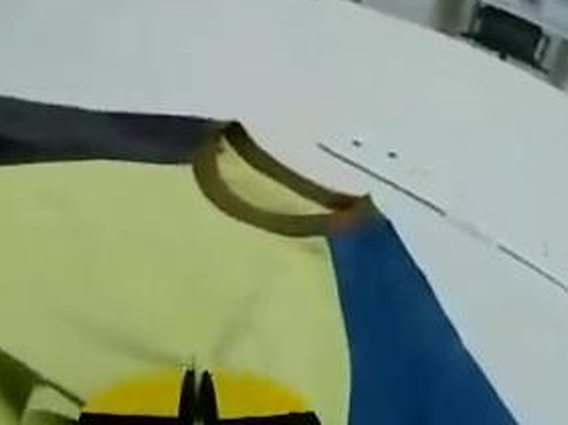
For this image, determine the depth of the collar at pixel (271, 193). In centimetres, please. Roughly is fine.
=> 30
How far away does the flat shirt at pixel (140, 274) sit from the point where this was shot? In centimetres, please. Roughly is fine.
=> 23
The spot at (310, 61) or the spot at (160, 276): which one is farther away from the camera?
=> spot at (310, 61)
